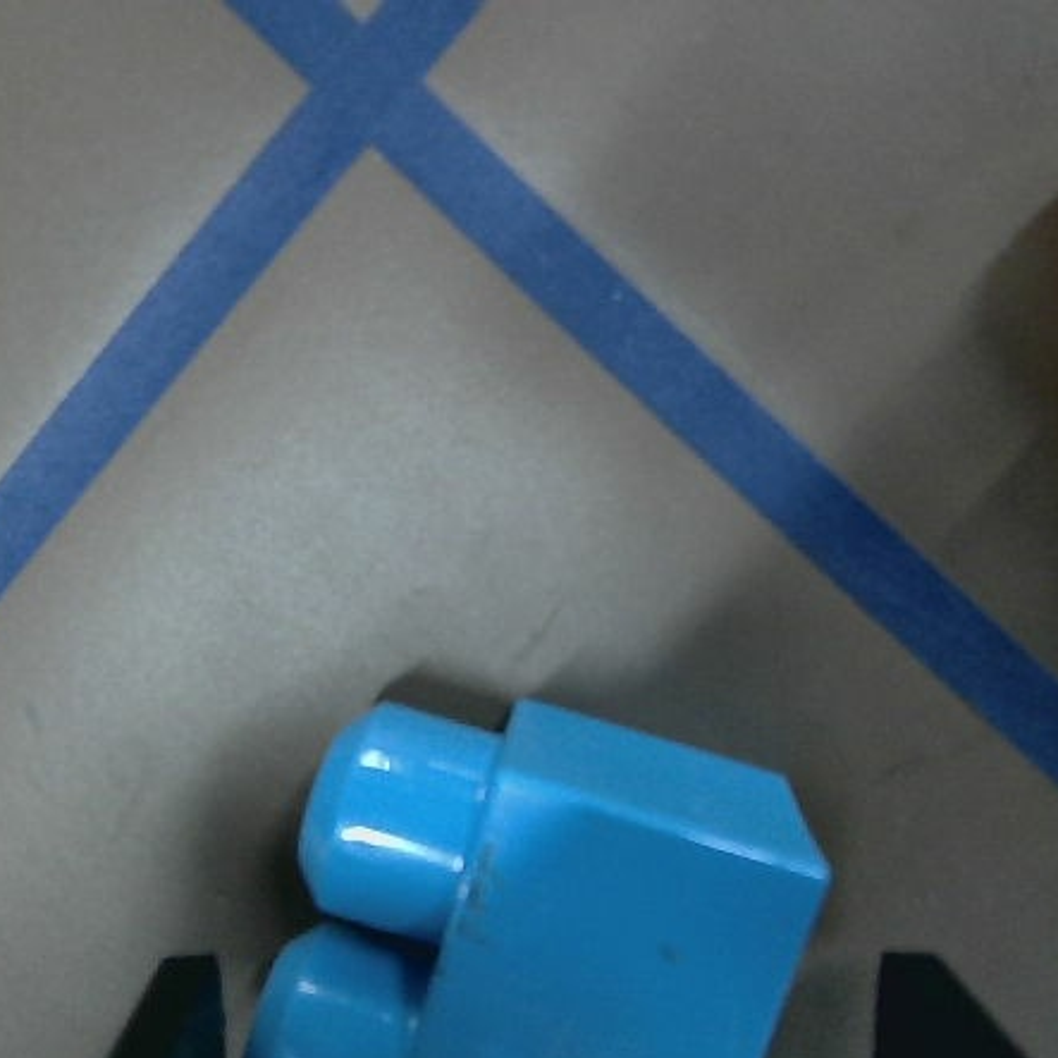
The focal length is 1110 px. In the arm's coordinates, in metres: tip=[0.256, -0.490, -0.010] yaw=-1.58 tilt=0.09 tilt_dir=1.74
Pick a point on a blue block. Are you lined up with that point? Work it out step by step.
Blue block: at (574, 896)
Going straight down, the gripper lands at: (558, 974)
Gap right in the picture ≈ 0.003 m
Gap up in the picture ≈ 0.027 m
Picture right, in the arm's axes = (cos(yaw), sin(yaw)) = (cos(-1.58), sin(-1.58)) = (-0.009, -1.000)
Picture up, in the arm's axes = (-sin(yaw), cos(yaw)) = (1.000, -0.009)
Move = gap right × picture right + gap up × picture up = 0.003 × (-0.009, -1.000) + 0.027 × (1.000, -0.009) = (0.027, -0.003) m
Target = tip + move = (0.256, -0.490) + (0.027, -0.003) = (0.283, -0.493) m
Length of the move = √(0.027² + (-0.003)²) = 0.027 m
Lined up (within 0.02 m)? 0.027 ≥ 0.02, so no
